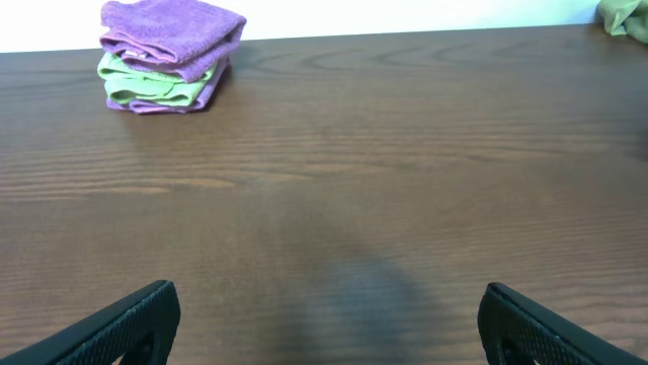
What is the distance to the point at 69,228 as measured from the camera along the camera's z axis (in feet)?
0.92

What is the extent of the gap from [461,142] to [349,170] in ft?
0.44

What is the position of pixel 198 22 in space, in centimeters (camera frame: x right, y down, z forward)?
(-16.0, -20.1, 41.0)

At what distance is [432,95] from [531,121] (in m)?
0.12

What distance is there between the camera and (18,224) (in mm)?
284

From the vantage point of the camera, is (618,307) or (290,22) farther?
(290,22)

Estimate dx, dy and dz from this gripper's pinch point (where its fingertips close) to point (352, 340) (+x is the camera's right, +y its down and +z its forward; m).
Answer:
(0.018, 0.070, 0.122)

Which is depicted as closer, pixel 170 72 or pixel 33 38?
pixel 170 72

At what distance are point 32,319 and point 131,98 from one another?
24.7cm

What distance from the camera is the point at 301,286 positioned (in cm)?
24.4

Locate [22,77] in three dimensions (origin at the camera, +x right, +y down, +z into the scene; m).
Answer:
(-0.436, -0.151, 0.467)

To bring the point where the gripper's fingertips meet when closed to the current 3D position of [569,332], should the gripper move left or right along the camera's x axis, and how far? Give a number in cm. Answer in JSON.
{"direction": "right", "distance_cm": 5.0}

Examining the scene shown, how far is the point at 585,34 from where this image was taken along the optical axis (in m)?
0.58

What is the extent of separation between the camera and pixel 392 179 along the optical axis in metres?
0.32

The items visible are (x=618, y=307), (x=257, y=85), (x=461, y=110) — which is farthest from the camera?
(x=257, y=85)

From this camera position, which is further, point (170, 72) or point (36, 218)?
point (170, 72)

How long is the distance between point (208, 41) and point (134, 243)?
0.821 feet

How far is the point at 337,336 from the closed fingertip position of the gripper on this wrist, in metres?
0.14

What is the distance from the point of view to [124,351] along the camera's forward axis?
73 mm

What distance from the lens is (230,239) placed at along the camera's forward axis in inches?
10.74

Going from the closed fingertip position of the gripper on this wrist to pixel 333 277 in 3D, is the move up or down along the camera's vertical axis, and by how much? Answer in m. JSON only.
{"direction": "down", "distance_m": 0.038}

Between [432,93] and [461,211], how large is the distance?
0.664 ft

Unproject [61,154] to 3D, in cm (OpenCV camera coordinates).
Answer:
(-28.5, -3.0, 34.9)

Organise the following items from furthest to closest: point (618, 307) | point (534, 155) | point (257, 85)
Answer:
point (257, 85)
point (534, 155)
point (618, 307)

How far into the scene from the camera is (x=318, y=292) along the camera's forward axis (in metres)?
0.24

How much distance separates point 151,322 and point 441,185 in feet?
0.93

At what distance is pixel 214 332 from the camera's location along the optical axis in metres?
0.22
